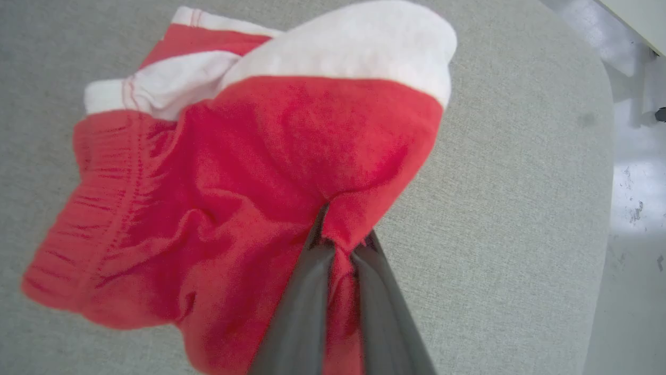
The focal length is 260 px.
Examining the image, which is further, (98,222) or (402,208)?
(402,208)

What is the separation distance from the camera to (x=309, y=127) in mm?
97

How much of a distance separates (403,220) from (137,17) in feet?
0.669

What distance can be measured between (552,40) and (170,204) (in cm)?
36.9

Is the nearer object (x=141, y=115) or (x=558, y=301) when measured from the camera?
(x=141, y=115)

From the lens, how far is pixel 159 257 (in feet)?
0.384

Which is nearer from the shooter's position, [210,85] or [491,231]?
[210,85]

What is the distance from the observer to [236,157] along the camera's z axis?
0.114 m

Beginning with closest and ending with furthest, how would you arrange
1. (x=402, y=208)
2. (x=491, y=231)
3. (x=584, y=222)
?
(x=402, y=208), (x=491, y=231), (x=584, y=222)

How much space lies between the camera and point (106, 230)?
0.112 metres

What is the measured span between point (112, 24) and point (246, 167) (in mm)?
123

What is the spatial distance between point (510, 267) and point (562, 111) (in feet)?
0.536

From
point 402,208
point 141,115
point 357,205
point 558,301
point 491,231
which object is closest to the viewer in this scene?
point 357,205

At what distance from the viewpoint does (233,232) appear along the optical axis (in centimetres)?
10.9

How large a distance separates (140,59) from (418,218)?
0.197 m

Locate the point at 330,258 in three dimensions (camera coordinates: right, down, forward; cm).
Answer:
(-0.1, 2.1, 7.8)

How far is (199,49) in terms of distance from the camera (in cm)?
13.4

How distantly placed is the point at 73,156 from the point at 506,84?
312 mm

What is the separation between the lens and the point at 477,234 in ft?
0.659

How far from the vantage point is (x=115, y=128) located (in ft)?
0.367

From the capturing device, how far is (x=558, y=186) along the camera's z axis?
0.237 meters

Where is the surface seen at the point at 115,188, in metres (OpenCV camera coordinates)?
(-0.095, 0.000, 0.113)

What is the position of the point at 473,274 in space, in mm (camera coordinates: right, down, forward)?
(106, 65, 197)
